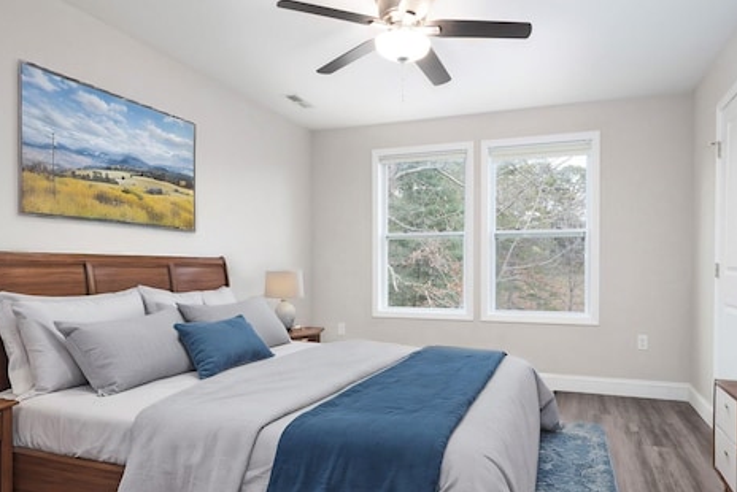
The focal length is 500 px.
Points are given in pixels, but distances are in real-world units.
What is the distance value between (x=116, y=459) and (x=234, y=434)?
2.06ft

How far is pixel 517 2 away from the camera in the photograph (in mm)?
2901

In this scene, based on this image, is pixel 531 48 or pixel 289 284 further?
pixel 289 284

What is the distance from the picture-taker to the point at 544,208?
4.76 metres

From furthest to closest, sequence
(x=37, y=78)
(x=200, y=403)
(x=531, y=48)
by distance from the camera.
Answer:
(x=531, y=48) > (x=37, y=78) > (x=200, y=403)

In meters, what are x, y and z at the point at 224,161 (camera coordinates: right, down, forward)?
(-1.19, -0.70, 4.32)

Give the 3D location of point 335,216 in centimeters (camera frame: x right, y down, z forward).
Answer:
(-34, -31, 553)

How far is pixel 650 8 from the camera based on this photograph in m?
2.90

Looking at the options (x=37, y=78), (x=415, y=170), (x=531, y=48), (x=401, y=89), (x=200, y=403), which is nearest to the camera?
(x=200, y=403)

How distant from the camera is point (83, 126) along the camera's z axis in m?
3.12

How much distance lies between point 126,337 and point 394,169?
137 inches

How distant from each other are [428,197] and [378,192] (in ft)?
1.76

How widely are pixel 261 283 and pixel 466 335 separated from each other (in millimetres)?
2053

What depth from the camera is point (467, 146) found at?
4.97 metres

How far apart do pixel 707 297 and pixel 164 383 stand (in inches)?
149

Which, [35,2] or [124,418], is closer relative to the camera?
[124,418]

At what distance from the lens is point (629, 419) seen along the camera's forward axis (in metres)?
3.64

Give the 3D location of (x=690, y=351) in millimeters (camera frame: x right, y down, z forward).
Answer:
(2786, 915, 4127)

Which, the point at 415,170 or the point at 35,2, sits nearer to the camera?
the point at 35,2

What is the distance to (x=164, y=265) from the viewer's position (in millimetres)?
3614

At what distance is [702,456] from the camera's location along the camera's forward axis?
9.55ft

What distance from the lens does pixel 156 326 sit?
2.74m

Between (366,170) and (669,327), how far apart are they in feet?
10.8
